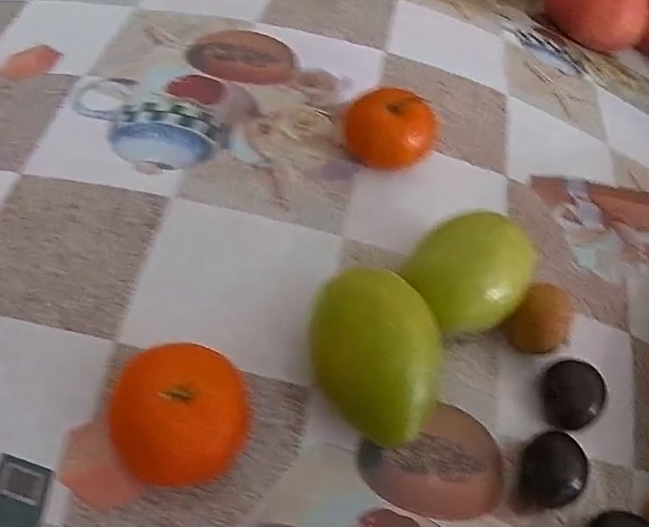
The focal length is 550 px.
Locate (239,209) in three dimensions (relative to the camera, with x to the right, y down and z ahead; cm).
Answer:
(-3.1, -2.1, 20.2)

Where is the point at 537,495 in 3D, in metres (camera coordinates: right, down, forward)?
(0.070, 0.072, 0.155)

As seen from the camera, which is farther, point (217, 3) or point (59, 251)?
point (217, 3)

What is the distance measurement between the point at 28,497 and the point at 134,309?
6.9cm

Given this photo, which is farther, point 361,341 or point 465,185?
point 465,185

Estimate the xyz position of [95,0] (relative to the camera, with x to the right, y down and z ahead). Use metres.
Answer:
(-0.121, -0.153, 0.259)

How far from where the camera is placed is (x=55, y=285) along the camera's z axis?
0.172 metres

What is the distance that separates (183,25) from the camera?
0.839 ft

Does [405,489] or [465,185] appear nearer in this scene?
[405,489]

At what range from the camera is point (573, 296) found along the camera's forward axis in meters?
0.215

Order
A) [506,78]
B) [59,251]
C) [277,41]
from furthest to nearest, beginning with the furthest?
[506,78]
[277,41]
[59,251]

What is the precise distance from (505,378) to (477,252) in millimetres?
51

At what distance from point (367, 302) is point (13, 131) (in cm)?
17.0

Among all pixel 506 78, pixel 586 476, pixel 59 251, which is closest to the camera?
pixel 586 476

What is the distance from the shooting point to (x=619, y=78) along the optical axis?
329 mm

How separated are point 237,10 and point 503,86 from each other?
144mm

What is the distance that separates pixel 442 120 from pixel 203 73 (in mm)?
110

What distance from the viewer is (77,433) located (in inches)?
5.80

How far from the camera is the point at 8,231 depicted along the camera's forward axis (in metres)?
0.180

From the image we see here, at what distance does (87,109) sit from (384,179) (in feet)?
0.424

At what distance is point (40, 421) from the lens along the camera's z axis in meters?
0.147

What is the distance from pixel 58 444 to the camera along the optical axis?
14.4cm

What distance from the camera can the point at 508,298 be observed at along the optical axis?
0.561 feet
